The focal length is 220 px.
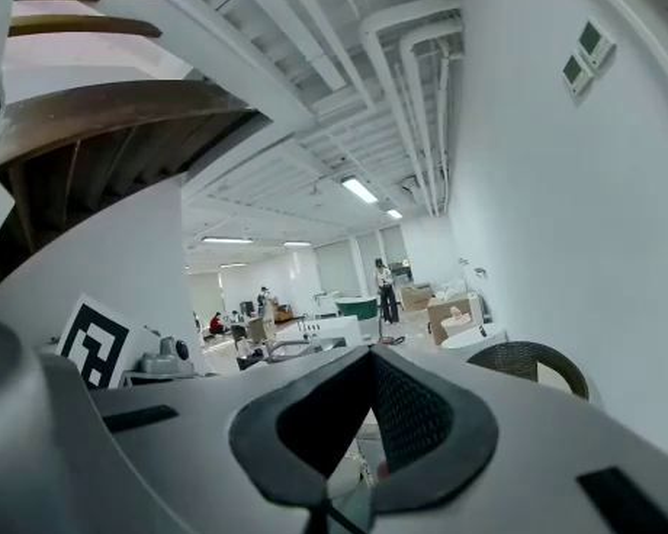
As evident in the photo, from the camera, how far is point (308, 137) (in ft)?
5.629

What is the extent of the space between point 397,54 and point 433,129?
1.106 m

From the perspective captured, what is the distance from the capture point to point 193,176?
6.525ft

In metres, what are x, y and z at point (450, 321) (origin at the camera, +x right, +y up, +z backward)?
(1.631, -0.819, -2.822)

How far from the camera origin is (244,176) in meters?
2.573

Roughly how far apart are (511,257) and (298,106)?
192.5 cm

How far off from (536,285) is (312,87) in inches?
80.27

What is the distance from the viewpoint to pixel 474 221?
86.37 inches

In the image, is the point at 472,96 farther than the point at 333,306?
No

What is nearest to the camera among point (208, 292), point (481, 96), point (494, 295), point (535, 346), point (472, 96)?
point (535, 346)

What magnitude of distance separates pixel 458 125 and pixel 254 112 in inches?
70.67

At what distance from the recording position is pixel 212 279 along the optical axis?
4385mm

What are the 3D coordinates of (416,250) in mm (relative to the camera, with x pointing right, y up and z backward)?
(1735, 334, -4405)

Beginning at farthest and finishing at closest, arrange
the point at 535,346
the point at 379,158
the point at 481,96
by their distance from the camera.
the point at 379,158
the point at 481,96
the point at 535,346

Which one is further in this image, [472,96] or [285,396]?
[472,96]

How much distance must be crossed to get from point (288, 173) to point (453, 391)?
2.952 meters

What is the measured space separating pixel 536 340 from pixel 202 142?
10.005ft

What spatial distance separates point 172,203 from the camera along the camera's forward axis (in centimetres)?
203.4

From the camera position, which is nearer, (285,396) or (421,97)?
(285,396)

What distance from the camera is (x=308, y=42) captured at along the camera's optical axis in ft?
2.620

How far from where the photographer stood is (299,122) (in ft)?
4.993

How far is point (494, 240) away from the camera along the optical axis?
5.297 ft

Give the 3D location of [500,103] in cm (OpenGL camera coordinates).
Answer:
(76.3, 75.9, -66.5)
